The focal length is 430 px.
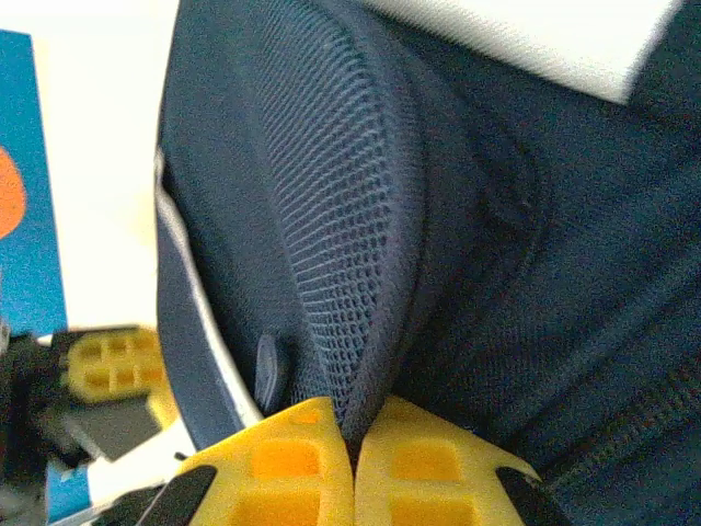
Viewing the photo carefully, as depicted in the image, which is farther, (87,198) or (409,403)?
(87,198)

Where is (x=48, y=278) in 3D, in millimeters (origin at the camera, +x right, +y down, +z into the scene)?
(-435, 23, 618)

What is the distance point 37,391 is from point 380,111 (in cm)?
20.6

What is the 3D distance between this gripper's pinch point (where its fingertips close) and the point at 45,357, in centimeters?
18.3

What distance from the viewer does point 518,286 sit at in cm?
8.6

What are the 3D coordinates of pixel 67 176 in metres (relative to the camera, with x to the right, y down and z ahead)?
(-0.392, -0.120, 0.595)

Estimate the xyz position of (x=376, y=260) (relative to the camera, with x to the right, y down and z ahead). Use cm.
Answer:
(0.5, 0.0, 7.5)

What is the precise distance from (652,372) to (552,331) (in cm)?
1.8

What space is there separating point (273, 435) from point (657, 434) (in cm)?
6.8

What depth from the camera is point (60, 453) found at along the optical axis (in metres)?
0.208

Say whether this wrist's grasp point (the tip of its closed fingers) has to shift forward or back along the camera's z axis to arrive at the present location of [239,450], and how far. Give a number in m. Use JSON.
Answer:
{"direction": "back", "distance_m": 0.026}

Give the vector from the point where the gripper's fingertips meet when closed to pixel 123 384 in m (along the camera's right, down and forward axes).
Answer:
(-0.111, 0.025, 0.114)

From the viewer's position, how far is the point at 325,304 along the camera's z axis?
0.086 meters

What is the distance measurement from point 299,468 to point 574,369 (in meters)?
0.054

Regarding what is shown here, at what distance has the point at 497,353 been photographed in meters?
0.087

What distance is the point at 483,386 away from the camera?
0.088 m

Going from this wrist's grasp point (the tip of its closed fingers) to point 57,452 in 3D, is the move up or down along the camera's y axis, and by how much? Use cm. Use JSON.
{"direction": "down", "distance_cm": 5.8}

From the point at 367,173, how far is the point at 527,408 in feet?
0.180

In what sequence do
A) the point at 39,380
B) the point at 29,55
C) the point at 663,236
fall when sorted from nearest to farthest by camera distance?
the point at 663,236 < the point at 39,380 < the point at 29,55

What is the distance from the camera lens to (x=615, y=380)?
0.079m

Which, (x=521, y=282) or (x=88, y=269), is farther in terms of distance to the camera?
(x=88, y=269)

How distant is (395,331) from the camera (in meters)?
0.074

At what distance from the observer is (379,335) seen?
2.96 inches

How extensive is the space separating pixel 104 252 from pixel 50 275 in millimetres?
77

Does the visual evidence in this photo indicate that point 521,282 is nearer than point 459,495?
No

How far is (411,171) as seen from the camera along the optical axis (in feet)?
0.237

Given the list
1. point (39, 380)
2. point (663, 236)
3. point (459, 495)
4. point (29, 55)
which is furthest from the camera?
point (29, 55)
